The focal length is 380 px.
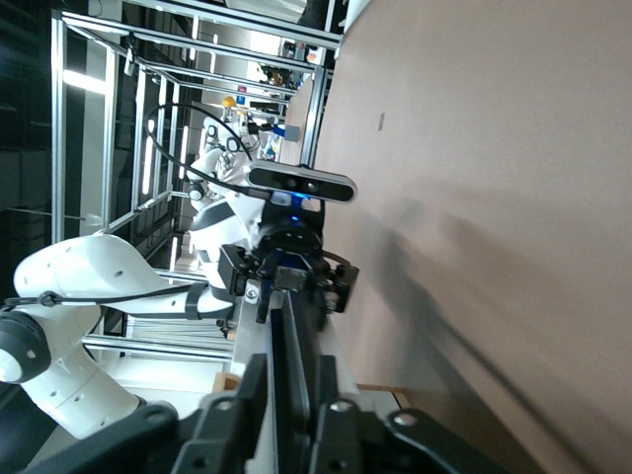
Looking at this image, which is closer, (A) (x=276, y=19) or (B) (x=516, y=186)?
(B) (x=516, y=186)

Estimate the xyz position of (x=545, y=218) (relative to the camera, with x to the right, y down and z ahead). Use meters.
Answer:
(0.153, -0.013, 0.255)

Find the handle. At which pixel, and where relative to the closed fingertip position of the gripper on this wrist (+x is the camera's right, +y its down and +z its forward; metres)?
(291, 327), offset (-0.004, -0.011, 0.047)

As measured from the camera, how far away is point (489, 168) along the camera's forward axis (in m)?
0.327

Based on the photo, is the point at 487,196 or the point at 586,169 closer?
the point at 586,169

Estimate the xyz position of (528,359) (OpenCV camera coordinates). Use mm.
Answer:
(140, 81, 252)

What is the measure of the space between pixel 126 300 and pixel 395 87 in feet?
1.695

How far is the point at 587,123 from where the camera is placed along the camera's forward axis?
0.233 meters

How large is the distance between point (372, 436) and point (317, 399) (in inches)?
1.03

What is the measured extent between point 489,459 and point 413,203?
399mm

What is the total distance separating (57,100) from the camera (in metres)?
1.957

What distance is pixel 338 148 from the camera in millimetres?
1005

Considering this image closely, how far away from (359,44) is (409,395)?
0.823 metres

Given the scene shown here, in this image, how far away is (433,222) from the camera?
1.366 feet

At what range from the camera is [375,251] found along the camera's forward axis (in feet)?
1.938

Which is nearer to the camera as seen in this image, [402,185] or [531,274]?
[531,274]

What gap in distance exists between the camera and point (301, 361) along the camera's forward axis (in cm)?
17.9

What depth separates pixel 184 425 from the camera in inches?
4.54
